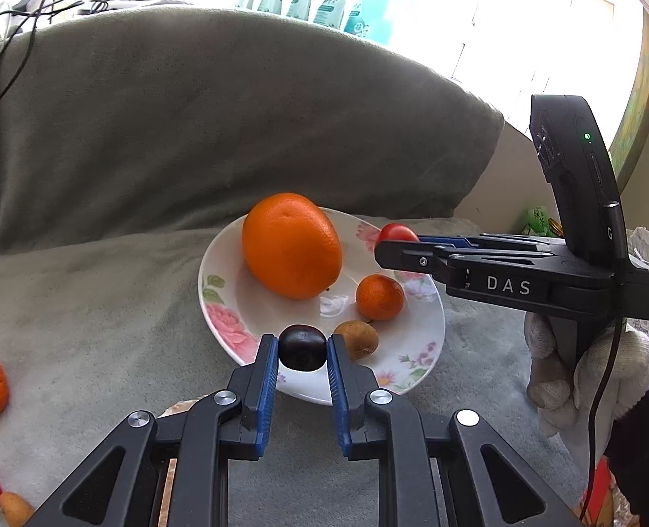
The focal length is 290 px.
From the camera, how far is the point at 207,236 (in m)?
0.234

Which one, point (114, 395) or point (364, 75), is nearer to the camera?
point (114, 395)

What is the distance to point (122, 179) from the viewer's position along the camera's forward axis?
0.200m

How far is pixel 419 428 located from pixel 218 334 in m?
0.114

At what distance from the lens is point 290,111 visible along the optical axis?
23.2 cm

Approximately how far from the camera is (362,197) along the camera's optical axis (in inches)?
13.38

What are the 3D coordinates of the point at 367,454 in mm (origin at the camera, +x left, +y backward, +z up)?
(-13, -67, -53)

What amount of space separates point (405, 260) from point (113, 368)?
191mm

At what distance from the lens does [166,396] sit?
0.134 m

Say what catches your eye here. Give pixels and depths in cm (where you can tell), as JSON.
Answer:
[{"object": "small tan fruit", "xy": [15, 510]}, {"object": "brown longan-like fruit", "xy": [358, 340], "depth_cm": 17.8}, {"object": "floral plate", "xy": [430, 333], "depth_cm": 19.6}, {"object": "dark plum", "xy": [302, 354], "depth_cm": 12.0}, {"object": "big orange", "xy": [292, 245], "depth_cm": 17.8}, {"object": "grey blanket", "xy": [99, 309], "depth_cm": 15.3}]

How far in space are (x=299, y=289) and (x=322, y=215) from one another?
53 mm

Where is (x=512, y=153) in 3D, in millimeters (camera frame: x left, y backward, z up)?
(-355, -422, 204)

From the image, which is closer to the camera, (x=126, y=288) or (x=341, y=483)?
(x=341, y=483)

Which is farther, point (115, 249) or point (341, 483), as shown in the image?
point (115, 249)

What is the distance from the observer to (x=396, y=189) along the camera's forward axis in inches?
13.96

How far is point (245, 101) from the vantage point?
0.681ft

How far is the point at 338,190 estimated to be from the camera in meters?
0.318

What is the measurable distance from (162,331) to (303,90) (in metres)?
0.226
